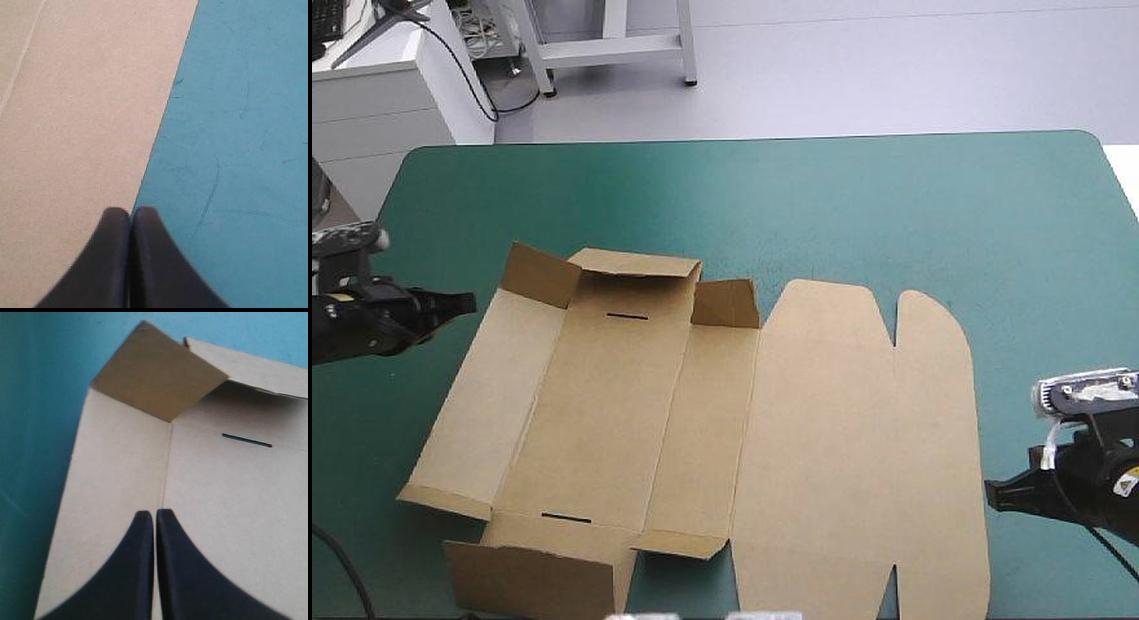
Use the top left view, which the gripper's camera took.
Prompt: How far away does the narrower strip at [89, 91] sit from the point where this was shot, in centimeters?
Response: ~30.0 centimeters

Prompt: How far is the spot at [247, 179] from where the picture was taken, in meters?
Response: ~0.299 meters

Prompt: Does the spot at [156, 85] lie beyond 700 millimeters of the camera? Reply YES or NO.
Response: NO

